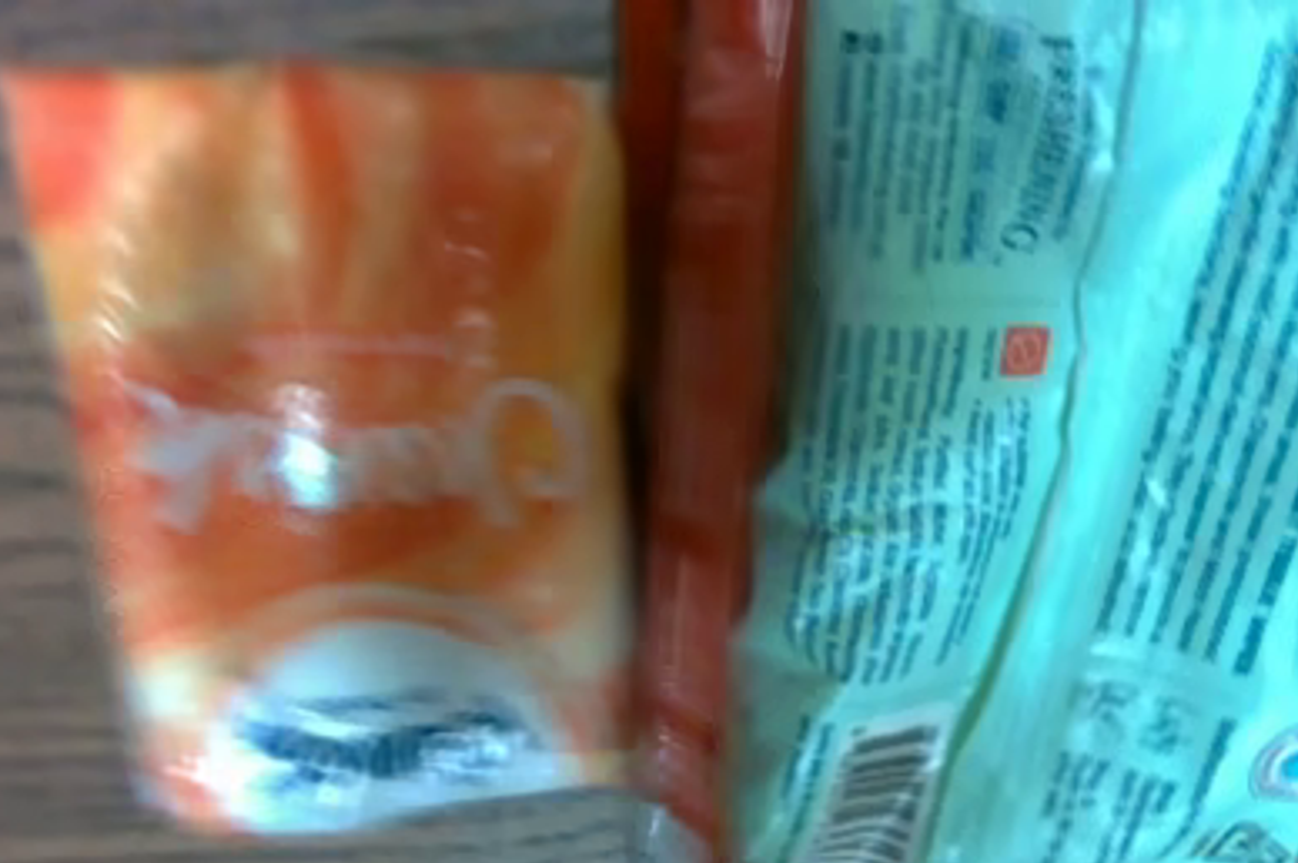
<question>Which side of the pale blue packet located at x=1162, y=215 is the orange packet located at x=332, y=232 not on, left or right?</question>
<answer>right</answer>
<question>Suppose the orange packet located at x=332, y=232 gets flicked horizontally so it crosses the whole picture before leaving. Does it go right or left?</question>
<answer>right</answer>
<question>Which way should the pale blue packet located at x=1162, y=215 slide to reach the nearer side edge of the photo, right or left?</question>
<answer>right</answer>
